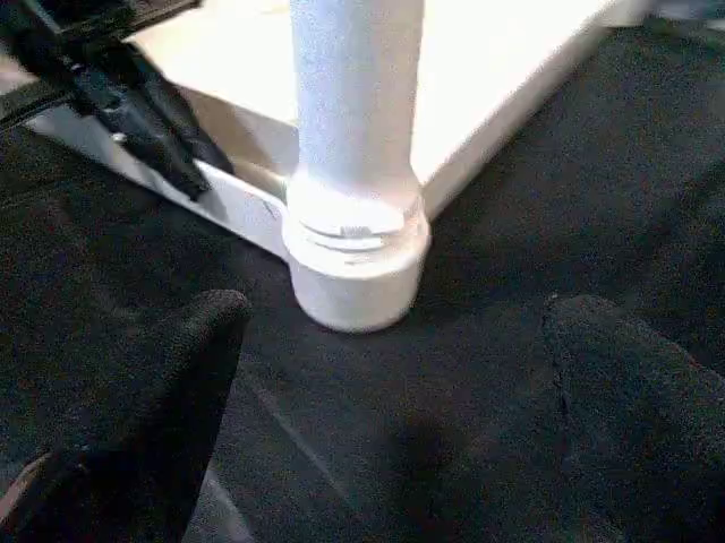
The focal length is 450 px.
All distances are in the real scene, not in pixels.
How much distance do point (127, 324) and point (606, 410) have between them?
0.20 m

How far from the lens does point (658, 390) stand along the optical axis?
0.228 ft

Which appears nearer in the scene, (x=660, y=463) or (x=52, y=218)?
(x=660, y=463)

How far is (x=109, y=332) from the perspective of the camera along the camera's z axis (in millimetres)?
203

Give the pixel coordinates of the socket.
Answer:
(357, 266)

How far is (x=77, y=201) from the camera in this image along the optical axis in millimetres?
259

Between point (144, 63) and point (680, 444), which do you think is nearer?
point (680, 444)

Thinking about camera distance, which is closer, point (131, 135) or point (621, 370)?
point (621, 370)

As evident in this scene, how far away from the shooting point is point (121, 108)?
0.20 metres

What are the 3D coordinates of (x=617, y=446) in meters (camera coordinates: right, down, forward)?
(0.042, 0.028, 0.073)

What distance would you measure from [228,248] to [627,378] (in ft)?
0.66

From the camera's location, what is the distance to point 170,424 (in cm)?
7.1

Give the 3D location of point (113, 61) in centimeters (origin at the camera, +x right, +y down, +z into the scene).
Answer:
(-11.4, -9.8, 20.1)

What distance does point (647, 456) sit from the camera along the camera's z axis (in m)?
0.07

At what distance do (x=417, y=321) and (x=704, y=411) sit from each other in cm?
14.7

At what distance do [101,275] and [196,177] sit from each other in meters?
0.07

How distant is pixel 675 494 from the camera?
6.3cm

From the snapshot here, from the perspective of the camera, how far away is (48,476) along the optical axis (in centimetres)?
5.4
